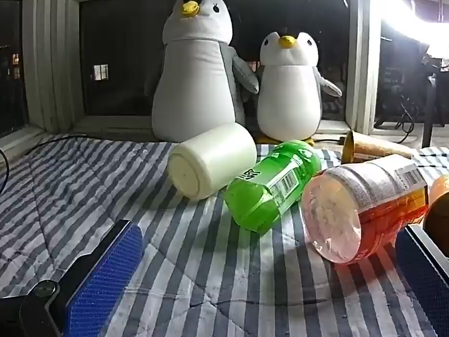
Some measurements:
<question>Is it false that the white cup is closer to the camera than the orange-labelled bottle at (363, 214)?
[1] yes
[2] no</question>
<answer>[1] yes</answer>
<question>Were the two exactly the same model, which would appear bigger in this gripper's view, the white cup or the orange-labelled bottle at (363, 214)?
[1] the white cup
[2] the orange-labelled bottle</question>
<answer>[2] the orange-labelled bottle</answer>
<question>Does nudging the white cup toward the right edge of the picture mean closing in on the orange-labelled bottle at (363, 214) sideways?
[1] yes
[2] no</question>
<answer>[1] yes</answer>
<question>Suppose this picture is shown in an ordinary, unmirrored preview. Does the green bottle at (273, 187) appear on the left or right side of the orange-labelled bottle at (363, 214)?
[1] left
[2] right</question>
<answer>[1] left</answer>
